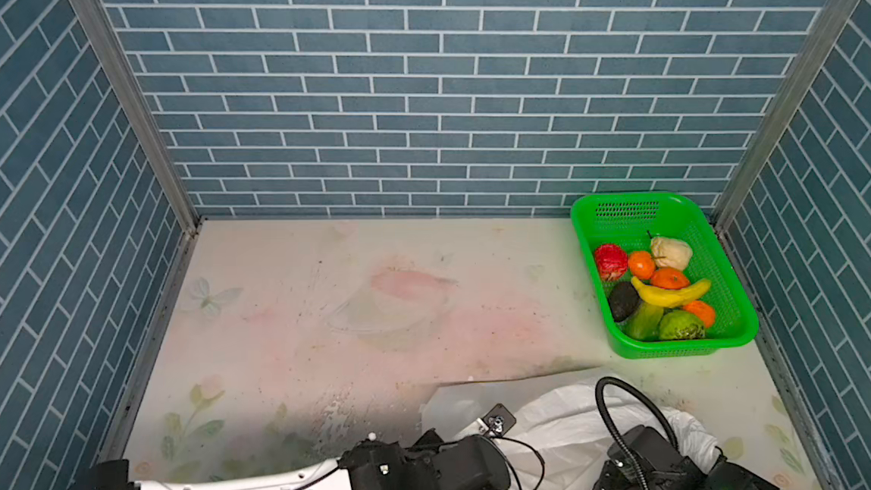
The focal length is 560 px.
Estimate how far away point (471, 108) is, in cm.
107.1
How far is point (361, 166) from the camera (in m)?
1.17
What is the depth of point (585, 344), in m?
1.05
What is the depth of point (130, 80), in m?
1.00
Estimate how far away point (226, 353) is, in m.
1.03
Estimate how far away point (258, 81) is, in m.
1.02
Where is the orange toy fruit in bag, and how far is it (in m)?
(668, 277), 1.075 m
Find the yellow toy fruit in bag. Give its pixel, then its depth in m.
(651, 297), 1.015 m
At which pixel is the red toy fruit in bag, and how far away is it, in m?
(612, 260), 1.092 m
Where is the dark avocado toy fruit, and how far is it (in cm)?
(625, 297), 104.1 cm
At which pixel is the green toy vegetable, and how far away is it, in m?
(644, 323), 1.007 m
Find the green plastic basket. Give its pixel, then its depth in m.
(663, 277), 1.073 m
